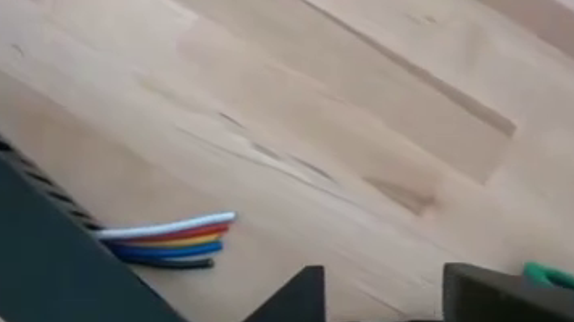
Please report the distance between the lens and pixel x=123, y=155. Roughly 11.9 inches.
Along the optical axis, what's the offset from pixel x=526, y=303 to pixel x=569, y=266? Around 8.4 inches deeper.
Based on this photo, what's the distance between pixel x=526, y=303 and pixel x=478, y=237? Around 9.1 inches.
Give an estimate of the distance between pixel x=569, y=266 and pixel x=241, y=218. ~7.4 inches
